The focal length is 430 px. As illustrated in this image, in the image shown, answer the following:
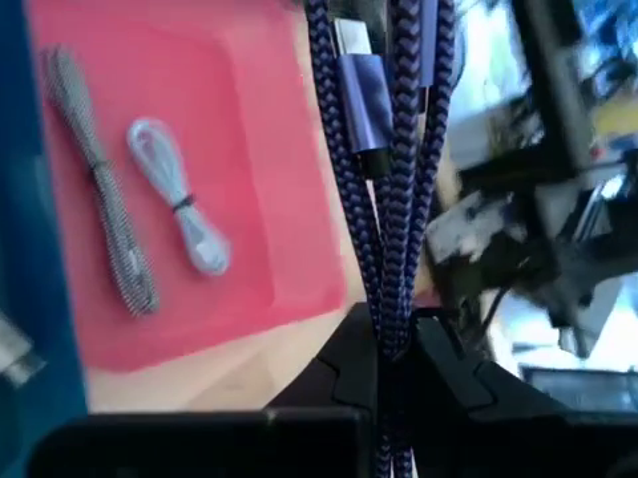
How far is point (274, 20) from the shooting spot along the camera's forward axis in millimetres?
371

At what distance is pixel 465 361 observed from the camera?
0.234 ft

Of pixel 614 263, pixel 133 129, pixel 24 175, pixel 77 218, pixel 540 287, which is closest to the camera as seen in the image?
pixel 24 175

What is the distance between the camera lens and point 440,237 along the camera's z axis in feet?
1.817

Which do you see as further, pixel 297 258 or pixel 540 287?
pixel 540 287

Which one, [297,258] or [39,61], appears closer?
[39,61]

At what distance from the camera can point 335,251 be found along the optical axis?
34.0 centimetres

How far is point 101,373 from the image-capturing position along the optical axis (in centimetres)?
25.6

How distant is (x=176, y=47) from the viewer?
13.37 inches

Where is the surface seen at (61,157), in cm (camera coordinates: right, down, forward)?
(-15.1, -4.8, 26.1)

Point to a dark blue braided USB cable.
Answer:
(379, 173)

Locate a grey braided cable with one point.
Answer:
(101, 199)

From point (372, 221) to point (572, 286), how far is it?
0.493m

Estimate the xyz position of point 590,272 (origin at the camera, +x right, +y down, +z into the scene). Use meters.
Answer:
(0.307, 0.038, 0.465)

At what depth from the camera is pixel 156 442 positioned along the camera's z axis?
0.036 metres

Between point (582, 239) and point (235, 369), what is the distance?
395mm

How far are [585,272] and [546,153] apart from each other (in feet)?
1.300

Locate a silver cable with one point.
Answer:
[181,193]

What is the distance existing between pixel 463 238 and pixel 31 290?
50.6cm

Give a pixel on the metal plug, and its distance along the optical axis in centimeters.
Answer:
(360, 98), 8.0 centimeters

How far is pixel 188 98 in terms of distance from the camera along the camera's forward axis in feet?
1.109

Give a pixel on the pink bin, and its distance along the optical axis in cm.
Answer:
(259, 199), 36.9 cm
